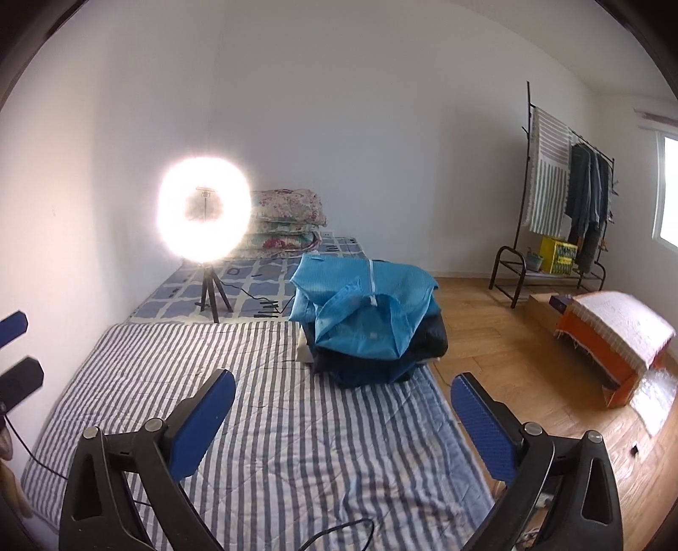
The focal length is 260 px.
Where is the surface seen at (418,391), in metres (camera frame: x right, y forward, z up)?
(0.177, 0.522, -0.219)

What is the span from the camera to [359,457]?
378 millimetres

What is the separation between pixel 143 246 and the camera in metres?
0.914

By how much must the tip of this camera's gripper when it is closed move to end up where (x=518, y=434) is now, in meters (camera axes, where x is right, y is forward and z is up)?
(0.059, -0.067, -0.011)

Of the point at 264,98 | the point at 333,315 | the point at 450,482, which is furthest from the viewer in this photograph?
the point at 264,98

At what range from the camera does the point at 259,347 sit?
2.136 ft

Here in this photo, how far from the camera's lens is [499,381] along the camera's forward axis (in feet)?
3.211

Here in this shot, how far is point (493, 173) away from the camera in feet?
5.510

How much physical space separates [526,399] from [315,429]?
99.4 centimetres

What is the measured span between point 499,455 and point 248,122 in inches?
74.14

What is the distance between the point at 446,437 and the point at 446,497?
125mm

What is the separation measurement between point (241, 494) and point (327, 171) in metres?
1.727

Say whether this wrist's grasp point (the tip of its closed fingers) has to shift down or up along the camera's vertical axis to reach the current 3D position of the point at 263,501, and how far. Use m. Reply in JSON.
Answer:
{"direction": "down", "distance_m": 0.285}

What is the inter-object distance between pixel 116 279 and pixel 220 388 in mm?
1014

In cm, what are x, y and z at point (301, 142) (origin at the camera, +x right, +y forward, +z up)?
(-23.0, 151.5, 96.9)

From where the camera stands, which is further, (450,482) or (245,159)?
(245,159)

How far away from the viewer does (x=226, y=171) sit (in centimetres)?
66.3

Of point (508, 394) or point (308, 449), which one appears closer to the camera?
point (308, 449)

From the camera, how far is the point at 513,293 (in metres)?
1.770

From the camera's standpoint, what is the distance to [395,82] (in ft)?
4.475

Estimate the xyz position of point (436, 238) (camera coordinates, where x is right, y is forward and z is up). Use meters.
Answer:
(0.773, 1.896, 0.398)

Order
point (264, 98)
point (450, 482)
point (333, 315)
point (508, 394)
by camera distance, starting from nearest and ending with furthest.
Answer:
point (450, 482) → point (333, 315) → point (508, 394) → point (264, 98)

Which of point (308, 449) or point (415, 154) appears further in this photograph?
point (415, 154)

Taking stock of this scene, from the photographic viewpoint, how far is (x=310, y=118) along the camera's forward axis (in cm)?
144.9

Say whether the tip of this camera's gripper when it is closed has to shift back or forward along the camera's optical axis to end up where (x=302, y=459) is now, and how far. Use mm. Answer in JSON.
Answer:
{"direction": "forward", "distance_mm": 244}

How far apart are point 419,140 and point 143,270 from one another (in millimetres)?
1835

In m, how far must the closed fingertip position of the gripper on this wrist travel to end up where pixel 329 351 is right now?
0.383
